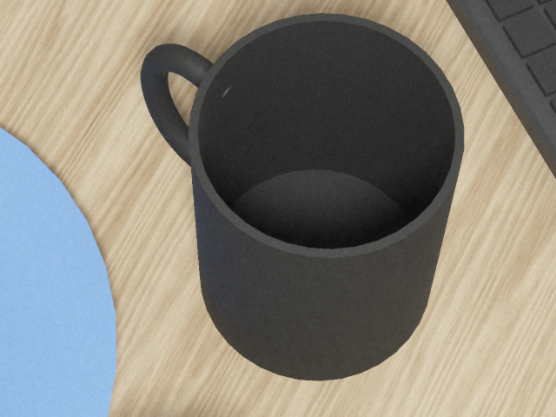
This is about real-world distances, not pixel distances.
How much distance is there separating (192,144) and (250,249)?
0.039m

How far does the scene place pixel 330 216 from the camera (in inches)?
25.82

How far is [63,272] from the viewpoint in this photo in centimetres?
63.5

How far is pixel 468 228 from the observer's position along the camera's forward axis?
2.161 ft

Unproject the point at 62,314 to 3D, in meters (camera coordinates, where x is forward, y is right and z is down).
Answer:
(0.628, -0.080, 0.039)

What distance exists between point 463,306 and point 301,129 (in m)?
0.092

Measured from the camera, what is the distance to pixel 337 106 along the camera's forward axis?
0.617 metres

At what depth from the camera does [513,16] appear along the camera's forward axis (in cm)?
68.4

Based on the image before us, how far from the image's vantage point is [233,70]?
1.862 feet

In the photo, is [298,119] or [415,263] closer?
[415,263]

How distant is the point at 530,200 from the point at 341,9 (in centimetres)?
11.3

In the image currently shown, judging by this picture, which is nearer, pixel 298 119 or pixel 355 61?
pixel 355 61

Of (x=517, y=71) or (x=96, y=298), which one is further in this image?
(x=517, y=71)

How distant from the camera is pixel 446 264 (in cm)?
65.2

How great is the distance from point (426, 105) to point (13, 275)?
0.173 meters

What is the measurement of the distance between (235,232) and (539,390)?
0.157 meters

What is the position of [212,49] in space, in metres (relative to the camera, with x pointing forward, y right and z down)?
(0.692, -0.027, -0.065)

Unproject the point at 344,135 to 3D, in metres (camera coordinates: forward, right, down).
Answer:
(0.635, 0.025, -0.028)

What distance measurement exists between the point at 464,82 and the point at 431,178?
9.3cm

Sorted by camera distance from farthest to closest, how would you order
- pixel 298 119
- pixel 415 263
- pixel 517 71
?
pixel 517 71
pixel 298 119
pixel 415 263

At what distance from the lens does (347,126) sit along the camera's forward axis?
629 millimetres

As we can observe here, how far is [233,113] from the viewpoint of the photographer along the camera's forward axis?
594mm

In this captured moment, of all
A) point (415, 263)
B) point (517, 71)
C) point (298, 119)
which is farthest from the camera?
point (517, 71)
